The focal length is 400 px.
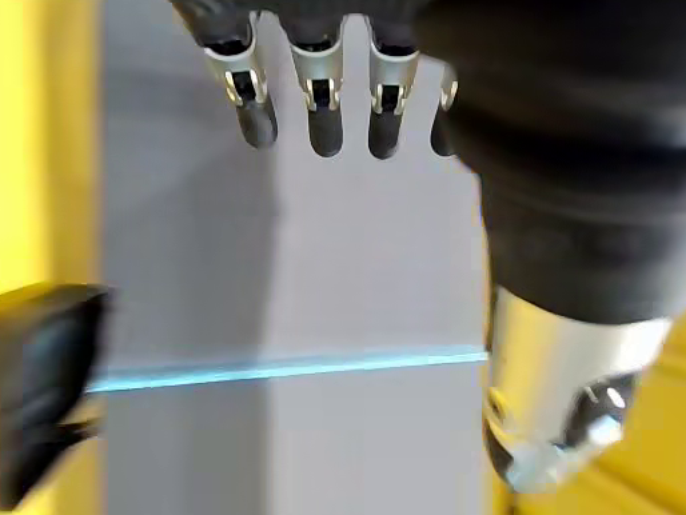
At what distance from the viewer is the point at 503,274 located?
143mm

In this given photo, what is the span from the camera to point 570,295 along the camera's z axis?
0.427ft

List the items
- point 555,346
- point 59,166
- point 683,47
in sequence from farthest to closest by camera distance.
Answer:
point 59,166
point 555,346
point 683,47

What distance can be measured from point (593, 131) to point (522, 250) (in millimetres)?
46

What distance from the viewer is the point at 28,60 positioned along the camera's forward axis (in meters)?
0.382

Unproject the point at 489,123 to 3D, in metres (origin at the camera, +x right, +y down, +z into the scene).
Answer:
(0.041, -0.038, 0.110)

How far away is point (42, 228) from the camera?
0.429 meters

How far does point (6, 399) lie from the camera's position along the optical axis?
302mm

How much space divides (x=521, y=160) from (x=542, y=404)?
116mm

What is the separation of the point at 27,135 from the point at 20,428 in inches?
9.91

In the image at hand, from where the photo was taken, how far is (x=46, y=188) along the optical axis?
43.2 cm

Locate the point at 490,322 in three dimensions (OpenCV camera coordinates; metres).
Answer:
(0.065, 0.028, 0.173)

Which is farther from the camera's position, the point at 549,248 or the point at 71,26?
the point at 71,26

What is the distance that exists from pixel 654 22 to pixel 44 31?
1.653 feet

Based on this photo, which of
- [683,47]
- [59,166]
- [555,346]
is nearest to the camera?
[683,47]

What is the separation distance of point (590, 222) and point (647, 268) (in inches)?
1.01

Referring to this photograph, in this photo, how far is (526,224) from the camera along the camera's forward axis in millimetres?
122

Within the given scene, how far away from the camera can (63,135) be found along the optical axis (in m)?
0.470

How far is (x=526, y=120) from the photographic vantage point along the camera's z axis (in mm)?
102

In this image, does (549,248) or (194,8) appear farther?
(194,8)

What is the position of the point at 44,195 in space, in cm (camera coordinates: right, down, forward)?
(-29.6, -6.3, 42.9)
